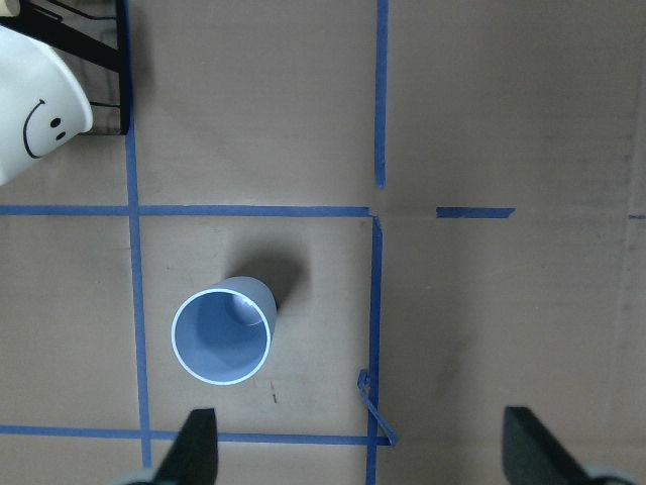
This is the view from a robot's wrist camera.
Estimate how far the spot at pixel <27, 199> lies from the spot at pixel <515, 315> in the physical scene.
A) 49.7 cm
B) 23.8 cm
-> A)
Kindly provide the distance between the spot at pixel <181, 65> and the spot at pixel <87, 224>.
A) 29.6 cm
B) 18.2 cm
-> B)
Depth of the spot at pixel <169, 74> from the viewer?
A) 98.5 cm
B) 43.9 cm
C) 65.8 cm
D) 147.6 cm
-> B)
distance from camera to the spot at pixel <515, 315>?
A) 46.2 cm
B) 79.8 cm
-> A)
